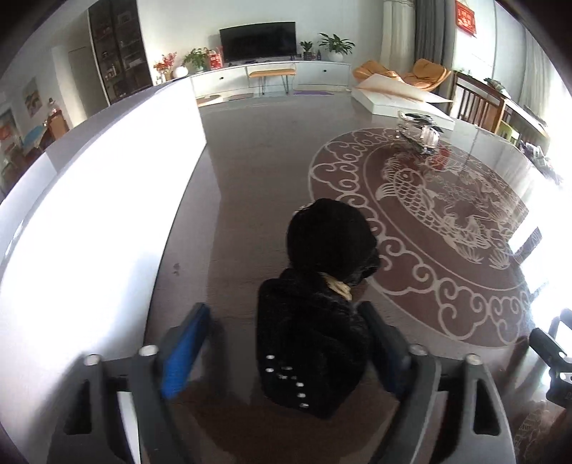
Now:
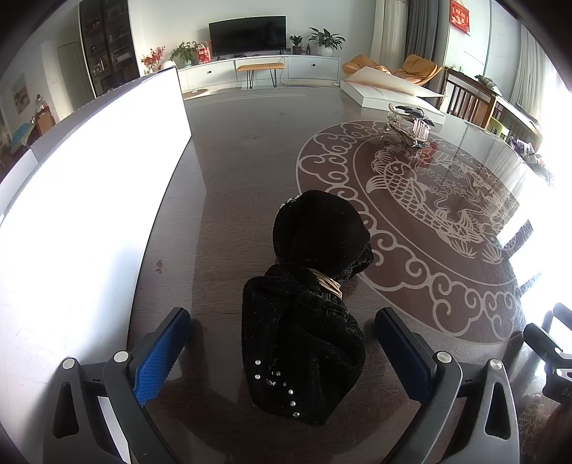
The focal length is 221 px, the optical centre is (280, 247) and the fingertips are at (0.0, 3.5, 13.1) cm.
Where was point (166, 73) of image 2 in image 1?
[181, 82]
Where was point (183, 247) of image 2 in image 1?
[199, 251]
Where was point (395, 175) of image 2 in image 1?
[404, 182]
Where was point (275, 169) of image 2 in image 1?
[288, 177]
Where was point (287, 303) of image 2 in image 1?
[298, 304]
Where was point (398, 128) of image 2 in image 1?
[407, 135]
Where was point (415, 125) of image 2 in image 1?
[424, 132]
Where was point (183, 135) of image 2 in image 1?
[198, 142]
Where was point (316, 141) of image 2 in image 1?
[328, 150]
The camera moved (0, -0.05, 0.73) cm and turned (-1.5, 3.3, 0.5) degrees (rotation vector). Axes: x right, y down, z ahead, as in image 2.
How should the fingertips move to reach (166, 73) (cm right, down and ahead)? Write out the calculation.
Same point in image 1: (181, 82)
Lens distortion: too large to triangulate
Estimated depth ≈ 14.6 cm
Right of the camera ≈ -11.4 cm
Down from the camera ≈ -17.4 cm
From the fingertips = (right, down, depth) − fingertips = (-11.4, -17.4, 14.6) − (0.0, 3.5, 13.1) = (-11.4, -20.9, 1.5) cm
Is that point where the fingertips would close? no
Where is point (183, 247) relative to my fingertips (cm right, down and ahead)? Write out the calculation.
Same point in image 1: (199, 251)
Lens distortion: small
Without the rotation = (199, 251) rotated by (1.5, -3.3, -0.5) degrees = (184, 246)
Disparity in x = 184 − 183 = 1 px, too small to triangulate
Estimated depth ≈ 14.3 cm
Right of the camera ≈ -6.7 cm
Down from the camera ≈ 0.0 cm
From the fingertips = (right, down, depth) − fingertips = (-6.7, 0.0, 14.3) − (0.0, 3.5, 13.1) = (-6.7, -3.5, 1.2) cm
Is that point where the fingertips would close? no
